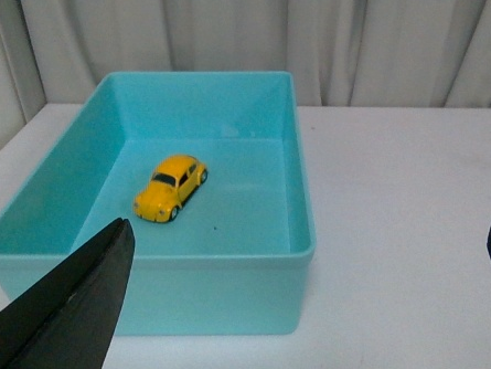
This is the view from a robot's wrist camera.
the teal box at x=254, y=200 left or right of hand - Left
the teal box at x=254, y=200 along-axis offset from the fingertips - 12.4 in
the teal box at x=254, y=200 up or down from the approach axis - Down
